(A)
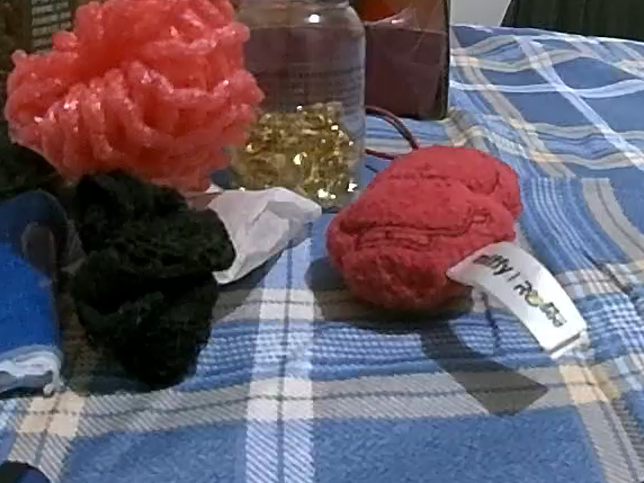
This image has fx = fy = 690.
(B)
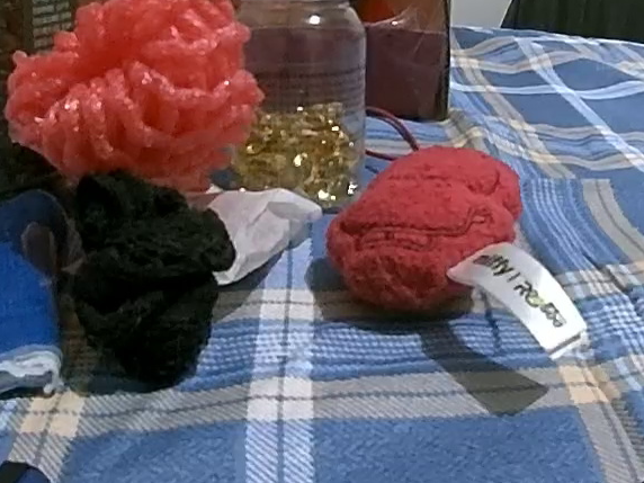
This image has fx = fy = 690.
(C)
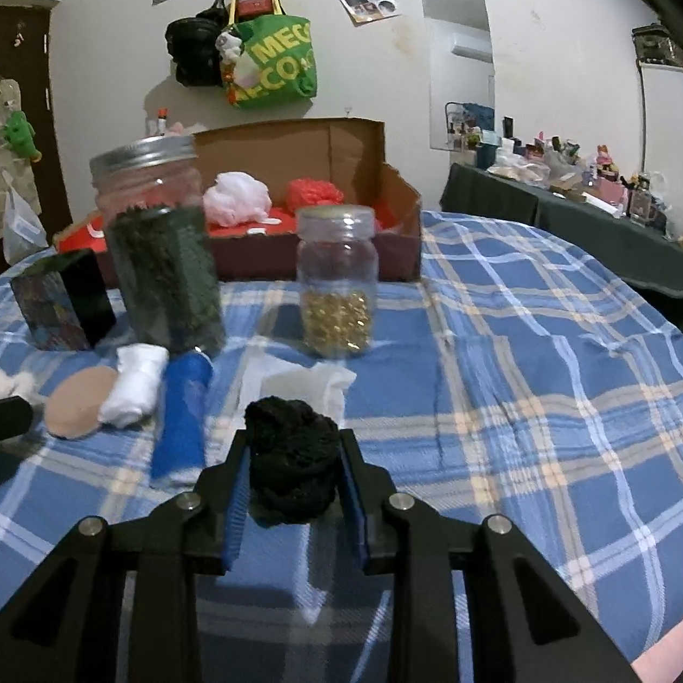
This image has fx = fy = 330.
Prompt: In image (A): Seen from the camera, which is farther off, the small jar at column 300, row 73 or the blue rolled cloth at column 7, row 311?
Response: The more distant is the small jar.

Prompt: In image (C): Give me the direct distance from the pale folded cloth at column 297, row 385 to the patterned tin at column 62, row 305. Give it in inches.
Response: My estimate is 6.8 inches.

